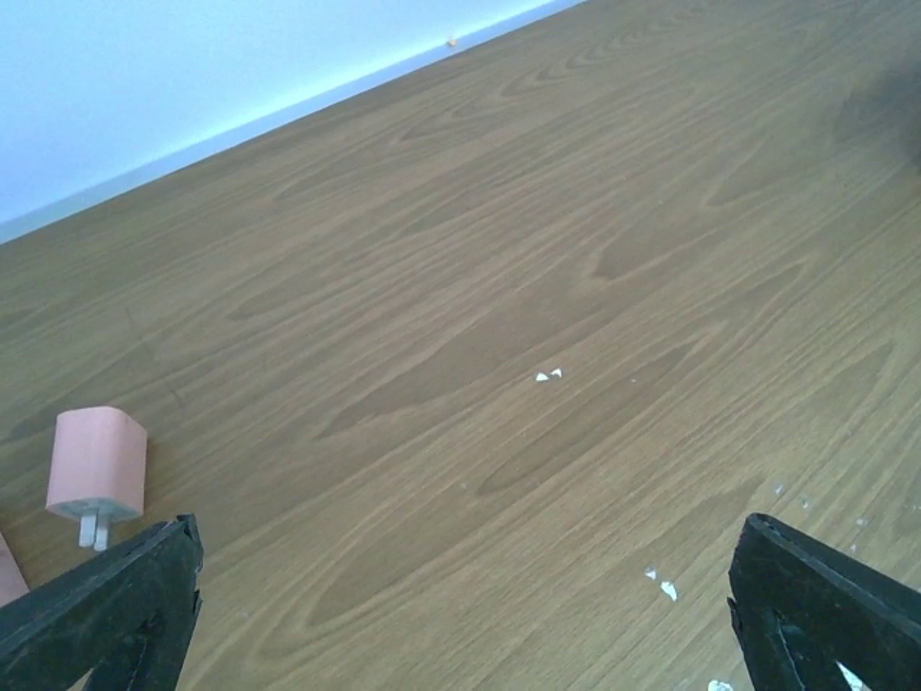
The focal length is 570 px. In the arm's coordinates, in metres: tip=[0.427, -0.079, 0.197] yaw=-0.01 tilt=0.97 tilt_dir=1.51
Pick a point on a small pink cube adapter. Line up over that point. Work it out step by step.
Small pink cube adapter: pixel (101, 445)
Going straight down, the gripper lands at: (438, 631)
Error right in the picture: about -0.148 m
Error up in the picture: about 0.071 m
Picture right, in the arm's axes = (cos(yaw), sin(yaw)) = (cos(-0.01), sin(-0.01)) = (1.000, -0.010)
Picture up, in the arm's axes = (-sin(yaw), cos(yaw)) = (0.010, 1.000)
Move = error right * picture right + error up * picture up = -0.148 * (1.000, -0.010) + 0.071 * (0.010, 1.000) = (-0.147, 0.072) m
Goal = tip + move = (0.427, -0.079) + (-0.147, 0.072) = (0.280, -0.007) m
Distance to move = sqrt((-0.147)^2 + 0.072^2) = 0.164 m
Lined up already (within 0.02 m)? 0.164 >= 0.02, so no
